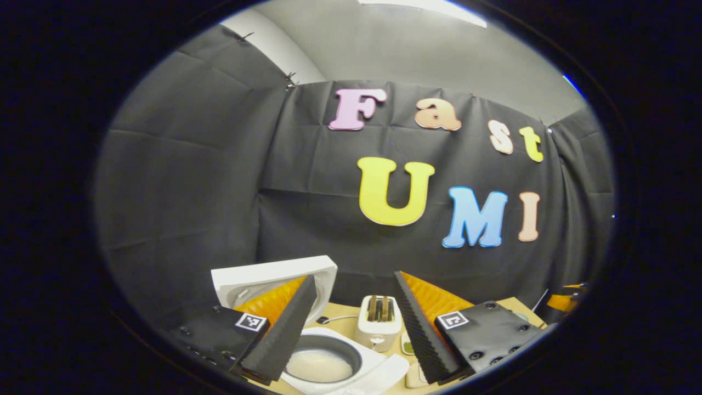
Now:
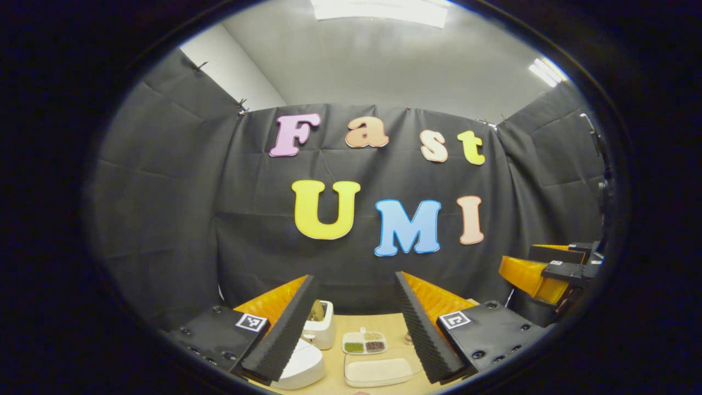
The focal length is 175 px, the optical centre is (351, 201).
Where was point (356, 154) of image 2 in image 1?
[428, 135]
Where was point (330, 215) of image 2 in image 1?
[400, 199]
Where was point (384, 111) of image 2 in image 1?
[451, 95]
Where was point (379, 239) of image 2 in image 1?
[449, 229]
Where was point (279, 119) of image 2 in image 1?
[339, 92]
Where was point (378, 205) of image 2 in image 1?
[452, 191]
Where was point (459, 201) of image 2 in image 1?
[522, 196]
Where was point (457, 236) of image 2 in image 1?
[516, 232]
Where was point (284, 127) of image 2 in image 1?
[345, 100]
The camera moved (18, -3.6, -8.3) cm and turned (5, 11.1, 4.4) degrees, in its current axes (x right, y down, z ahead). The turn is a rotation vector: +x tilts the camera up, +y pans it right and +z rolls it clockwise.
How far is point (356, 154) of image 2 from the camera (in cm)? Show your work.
In image 1: (428, 135)
Lens distortion: too large to triangulate
Depth by eye ≈ 96.1 cm
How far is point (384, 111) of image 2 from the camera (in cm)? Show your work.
In image 1: (451, 95)
Lens distortion: too large to triangulate
Depth by eye ≈ 102.1 cm
